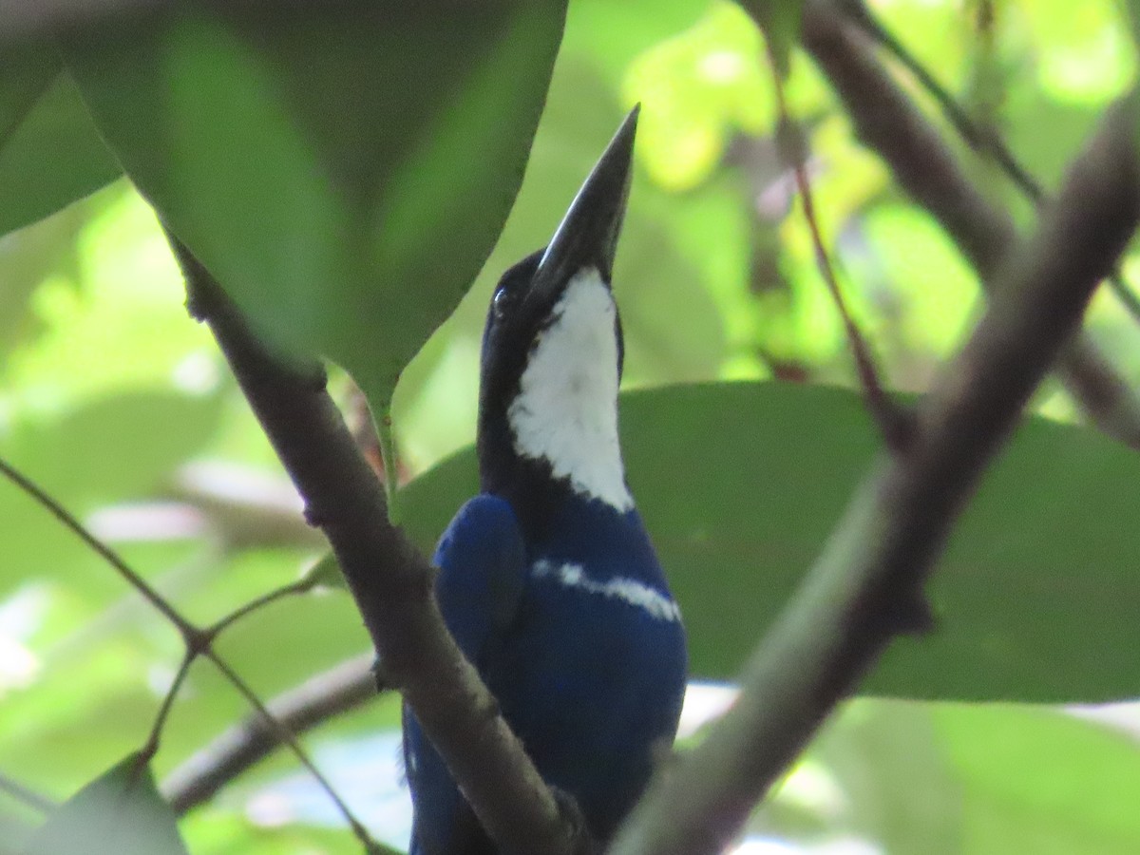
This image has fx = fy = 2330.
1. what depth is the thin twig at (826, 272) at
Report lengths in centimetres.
It's 49.4 cm away.
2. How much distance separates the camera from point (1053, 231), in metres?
Point (1053, 231) sits about 0.441 m away.
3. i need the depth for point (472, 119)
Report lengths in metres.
It's roughly 0.481 m from the lens.
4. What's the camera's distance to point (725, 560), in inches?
Depth: 26.3 in.
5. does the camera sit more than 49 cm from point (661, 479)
Yes.
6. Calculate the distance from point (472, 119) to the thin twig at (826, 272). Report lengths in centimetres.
I get 8.2 cm.
